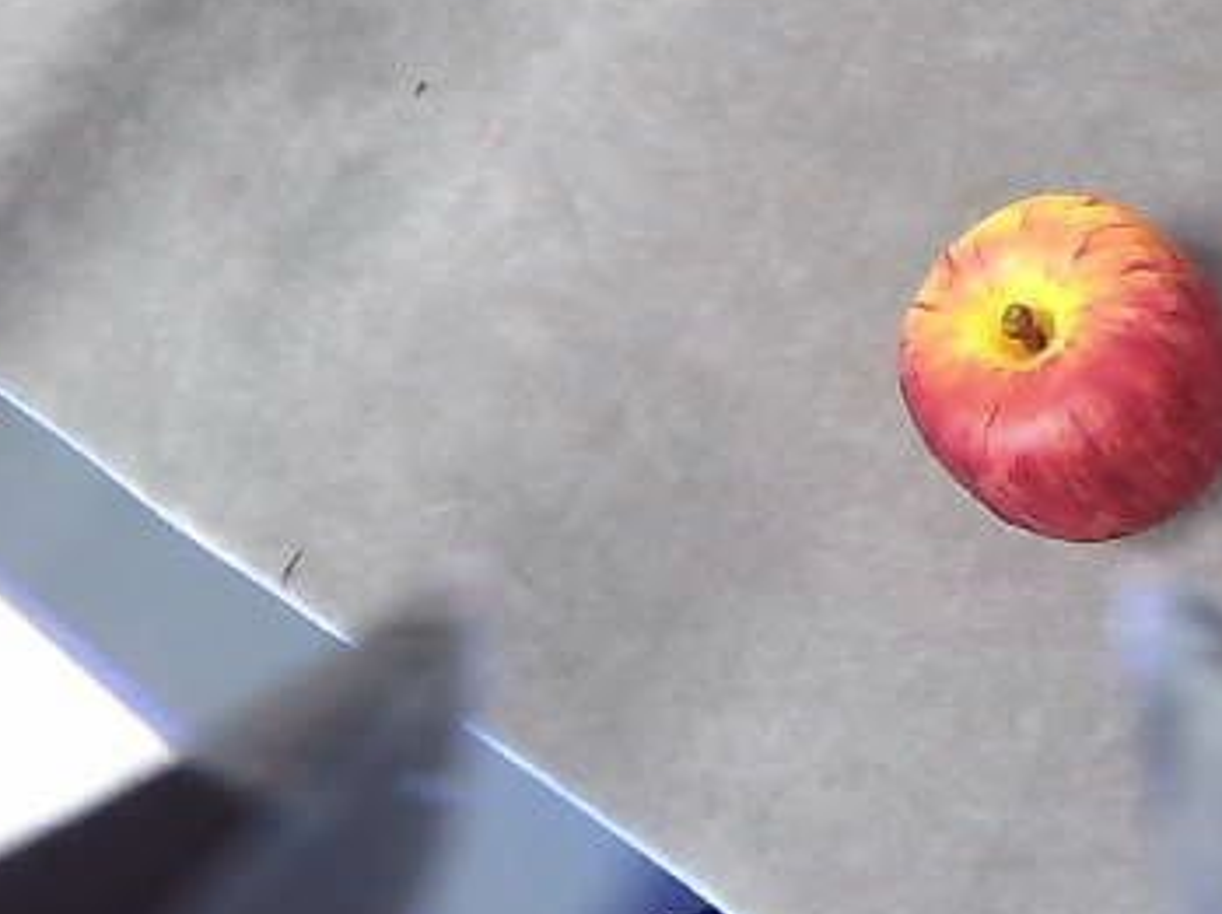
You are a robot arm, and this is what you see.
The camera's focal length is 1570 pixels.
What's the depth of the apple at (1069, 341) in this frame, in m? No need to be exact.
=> 0.32
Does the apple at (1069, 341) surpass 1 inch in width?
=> yes
